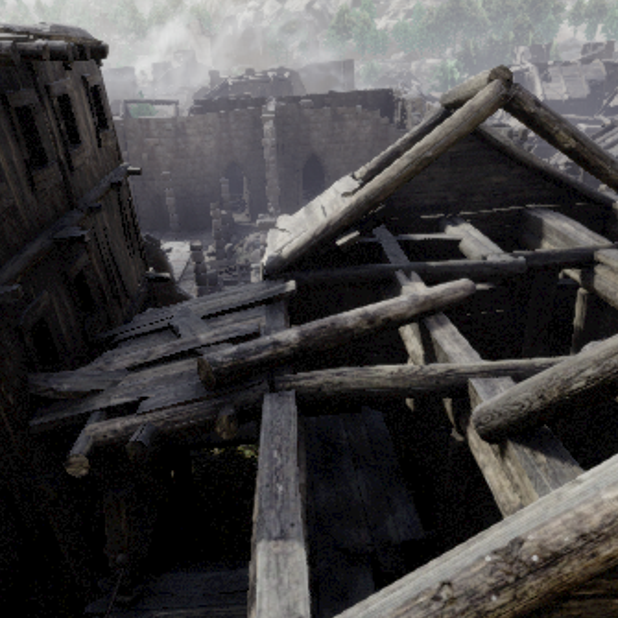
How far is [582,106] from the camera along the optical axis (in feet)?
232

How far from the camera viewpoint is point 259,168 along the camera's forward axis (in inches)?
1620

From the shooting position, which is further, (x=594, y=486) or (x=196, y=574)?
(x=196, y=574)

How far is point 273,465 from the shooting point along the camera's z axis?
566 centimetres

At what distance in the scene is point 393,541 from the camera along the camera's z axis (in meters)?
8.60

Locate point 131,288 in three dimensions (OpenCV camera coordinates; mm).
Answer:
(-4403, -407, 14941)

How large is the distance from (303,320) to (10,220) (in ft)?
30.8

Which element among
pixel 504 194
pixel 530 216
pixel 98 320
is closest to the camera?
pixel 98 320

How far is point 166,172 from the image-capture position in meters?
38.2

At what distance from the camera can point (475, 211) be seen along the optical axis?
1630 cm

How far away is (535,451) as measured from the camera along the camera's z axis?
550cm

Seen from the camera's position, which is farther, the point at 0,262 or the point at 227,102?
the point at 227,102

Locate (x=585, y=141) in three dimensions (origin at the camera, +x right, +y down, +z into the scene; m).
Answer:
(4.88, -2.84, 11.25)

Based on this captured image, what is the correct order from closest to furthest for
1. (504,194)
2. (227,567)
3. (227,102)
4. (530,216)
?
(227,567)
(530,216)
(504,194)
(227,102)

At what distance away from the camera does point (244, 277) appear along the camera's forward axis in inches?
1236

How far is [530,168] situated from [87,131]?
1065 centimetres

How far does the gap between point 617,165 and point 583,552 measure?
411 inches

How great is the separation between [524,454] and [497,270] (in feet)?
22.0

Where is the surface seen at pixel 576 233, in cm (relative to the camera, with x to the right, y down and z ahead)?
(576, -151, 1334)

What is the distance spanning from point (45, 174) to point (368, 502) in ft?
25.4

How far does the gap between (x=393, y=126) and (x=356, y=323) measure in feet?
115

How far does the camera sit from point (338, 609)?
750 cm

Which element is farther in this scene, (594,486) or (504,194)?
(504,194)
